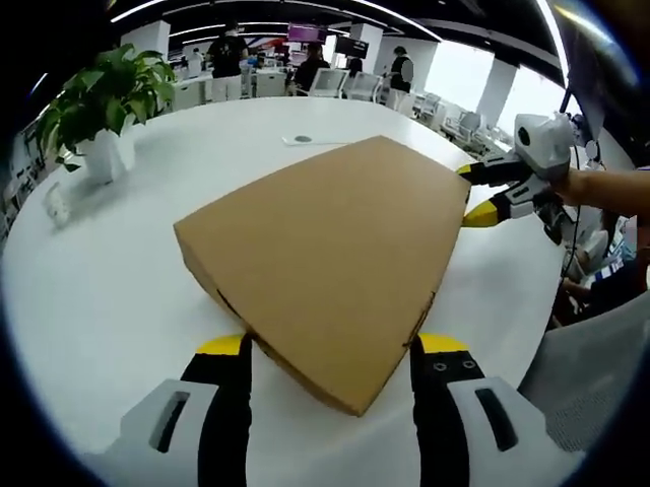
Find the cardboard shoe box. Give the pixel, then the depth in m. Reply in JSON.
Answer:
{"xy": [335, 254], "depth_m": 0.116}

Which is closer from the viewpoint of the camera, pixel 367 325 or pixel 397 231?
pixel 367 325

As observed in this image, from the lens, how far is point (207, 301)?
6.87 inches

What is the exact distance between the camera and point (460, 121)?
314.5 cm

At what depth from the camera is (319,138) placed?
469 millimetres

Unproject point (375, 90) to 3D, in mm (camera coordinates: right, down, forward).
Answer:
(682, -2393, 2757)

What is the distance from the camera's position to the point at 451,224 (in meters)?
0.156

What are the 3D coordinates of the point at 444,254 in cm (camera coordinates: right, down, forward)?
(7.5, 0.9, 13.0)

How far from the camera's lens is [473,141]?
306.0cm

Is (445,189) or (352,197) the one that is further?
(445,189)

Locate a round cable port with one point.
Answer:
(302, 139)

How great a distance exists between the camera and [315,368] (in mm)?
77

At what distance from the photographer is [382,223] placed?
139mm

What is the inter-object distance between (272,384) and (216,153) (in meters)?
0.412

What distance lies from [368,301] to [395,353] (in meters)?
0.029

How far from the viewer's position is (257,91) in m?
2.239

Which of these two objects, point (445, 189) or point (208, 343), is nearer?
point (208, 343)

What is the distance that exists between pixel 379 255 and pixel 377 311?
0.117 feet

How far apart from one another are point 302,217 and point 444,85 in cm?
581.9
